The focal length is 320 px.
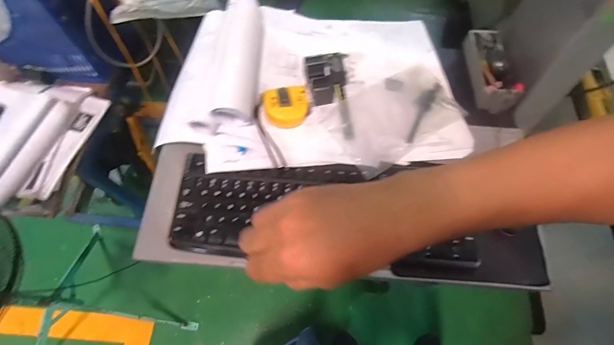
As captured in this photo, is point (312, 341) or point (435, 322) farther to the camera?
point (435, 322)

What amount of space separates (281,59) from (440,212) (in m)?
0.44

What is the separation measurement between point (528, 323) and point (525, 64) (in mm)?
1242

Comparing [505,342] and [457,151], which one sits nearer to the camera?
[457,151]

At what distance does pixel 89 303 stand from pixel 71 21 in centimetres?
101.2

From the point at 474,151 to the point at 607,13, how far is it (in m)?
0.23

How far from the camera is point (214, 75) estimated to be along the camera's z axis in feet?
1.61

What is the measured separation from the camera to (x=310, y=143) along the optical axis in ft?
1.64

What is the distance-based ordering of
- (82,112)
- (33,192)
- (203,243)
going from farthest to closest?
(82,112) > (33,192) > (203,243)

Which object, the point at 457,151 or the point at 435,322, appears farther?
the point at 435,322

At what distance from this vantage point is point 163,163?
1.698 feet

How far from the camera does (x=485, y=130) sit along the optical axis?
1.725ft

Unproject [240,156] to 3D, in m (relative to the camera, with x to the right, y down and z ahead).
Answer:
(-0.101, -0.025, 0.491)

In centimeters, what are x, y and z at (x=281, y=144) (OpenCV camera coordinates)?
(-3.9, -4.4, 49.8)

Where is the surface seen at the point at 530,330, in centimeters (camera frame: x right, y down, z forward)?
(95.1, 67.5, 133.9)

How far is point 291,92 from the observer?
1.671 feet

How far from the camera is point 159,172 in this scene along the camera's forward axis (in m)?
0.52

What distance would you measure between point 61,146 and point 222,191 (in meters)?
0.62

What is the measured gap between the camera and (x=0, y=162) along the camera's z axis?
78.2cm

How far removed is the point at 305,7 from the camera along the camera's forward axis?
2.43 meters

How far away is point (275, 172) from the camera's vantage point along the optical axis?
1.594 feet

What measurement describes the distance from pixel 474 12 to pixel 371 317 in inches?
79.67

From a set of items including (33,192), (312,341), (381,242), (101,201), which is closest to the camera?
(381,242)
